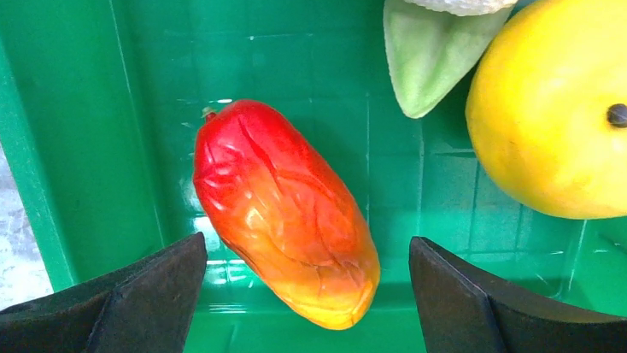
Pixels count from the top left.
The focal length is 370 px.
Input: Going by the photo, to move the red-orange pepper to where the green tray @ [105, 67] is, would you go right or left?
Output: Left
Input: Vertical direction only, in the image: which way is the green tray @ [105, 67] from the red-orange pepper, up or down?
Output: Up
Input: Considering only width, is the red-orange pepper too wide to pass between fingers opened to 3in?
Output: No
